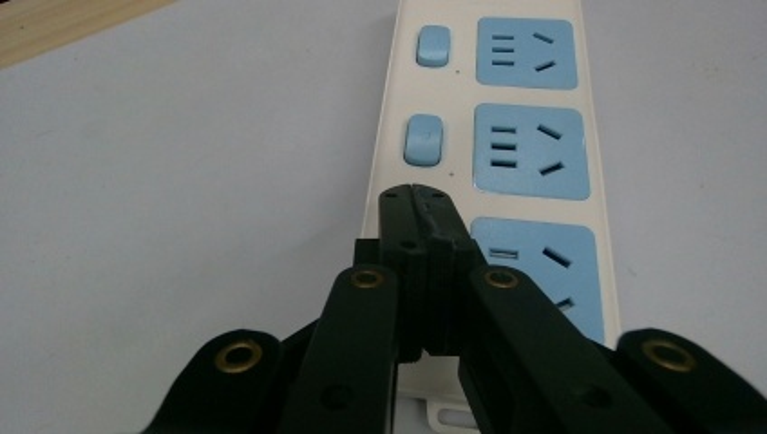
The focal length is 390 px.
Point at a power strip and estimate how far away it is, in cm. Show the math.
Location: (489, 129)
Edge pixels: (371, 172), (601, 172)
Span in the image = 601 - 371 = 230 px
Physical span ~ 7.0 cm
Depth = focal length * physical span / span in the image = 390 * 7.0 / 230 = 11.9 cm
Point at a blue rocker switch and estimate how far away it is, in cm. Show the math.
Location: (424, 125)
Edge pixels: (405, 138), (441, 142)
Span in the image = sqrt((441 - 405)**2 + (142 - 138)**2) = 36 px
Physical span ~ 1.1 cm
Depth = focal length * physical span / span in the image = 390 * 1.1 / 36 = 11.9 cm
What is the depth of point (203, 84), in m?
0.184
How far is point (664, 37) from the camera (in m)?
0.178
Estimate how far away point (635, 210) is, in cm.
14.3
